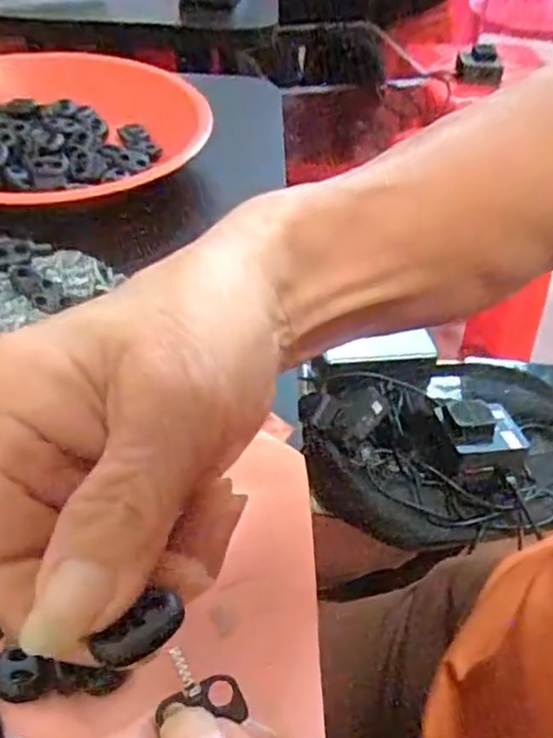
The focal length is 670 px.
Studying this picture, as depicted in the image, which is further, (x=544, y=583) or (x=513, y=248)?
(x=544, y=583)

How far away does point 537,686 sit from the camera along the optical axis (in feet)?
0.924

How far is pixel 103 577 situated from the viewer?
0.442ft

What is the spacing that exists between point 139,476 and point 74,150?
0.343 meters

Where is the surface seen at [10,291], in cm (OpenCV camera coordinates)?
(-12.8, -3.2, 34.6)

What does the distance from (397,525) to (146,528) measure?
49.8cm

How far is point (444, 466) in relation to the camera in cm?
62.8

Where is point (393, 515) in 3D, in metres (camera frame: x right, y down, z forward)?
(0.110, 0.141, 0.610)

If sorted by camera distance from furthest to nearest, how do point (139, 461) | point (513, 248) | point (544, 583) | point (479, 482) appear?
1. point (479, 482)
2. point (544, 583)
3. point (513, 248)
4. point (139, 461)

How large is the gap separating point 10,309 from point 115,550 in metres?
0.227

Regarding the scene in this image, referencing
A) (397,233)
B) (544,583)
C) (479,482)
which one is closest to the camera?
(397,233)

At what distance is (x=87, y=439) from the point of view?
0.155 m

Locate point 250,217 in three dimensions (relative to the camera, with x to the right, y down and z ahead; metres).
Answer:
(-0.007, -0.040, 0.211)

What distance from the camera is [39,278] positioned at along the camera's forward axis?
0.351 metres

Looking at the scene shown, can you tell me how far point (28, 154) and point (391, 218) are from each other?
0.264m

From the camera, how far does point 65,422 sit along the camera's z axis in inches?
6.00

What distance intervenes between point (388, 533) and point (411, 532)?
0.068 feet

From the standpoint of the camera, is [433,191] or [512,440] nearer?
[433,191]

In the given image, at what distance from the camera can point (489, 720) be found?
0.928 ft

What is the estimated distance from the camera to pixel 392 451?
639 millimetres

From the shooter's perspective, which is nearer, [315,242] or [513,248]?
[315,242]

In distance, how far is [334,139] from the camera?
4.270 feet

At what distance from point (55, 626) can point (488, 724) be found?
0.785ft
